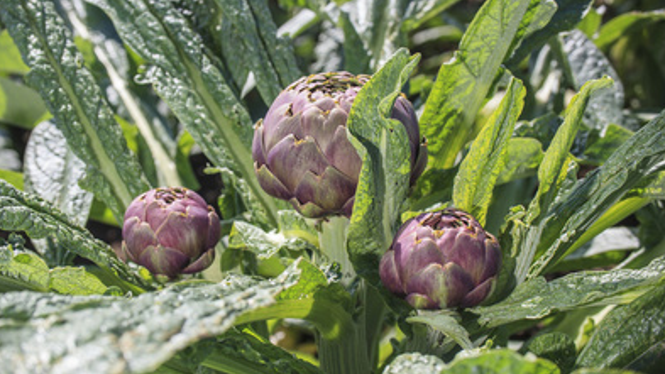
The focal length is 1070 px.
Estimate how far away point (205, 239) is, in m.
0.687
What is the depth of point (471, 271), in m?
0.590
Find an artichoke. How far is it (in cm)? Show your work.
Position in the image: (320, 144)
Endpoints: (258, 178), (406, 99)
Size in pixels = √((406 − 258)² + (178 − 99)²) = 168 px
Physical size ≈ 9.9 cm
Depth = focal length × physical size / size in pixels = 1070 × 9.9 / 168 = 63.1 cm
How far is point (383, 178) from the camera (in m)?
0.617
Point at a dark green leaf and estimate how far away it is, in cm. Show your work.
Position in the image: (379, 165)
Endpoints: (369, 276), (398, 51)
Size in pixels = √((398 − 369)² + (276 − 51)²) = 227 px
Physical size ≈ 12.8 cm
Depth = focal length × physical size / size in pixels = 1070 × 12.8 / 227 = 60.3 cm
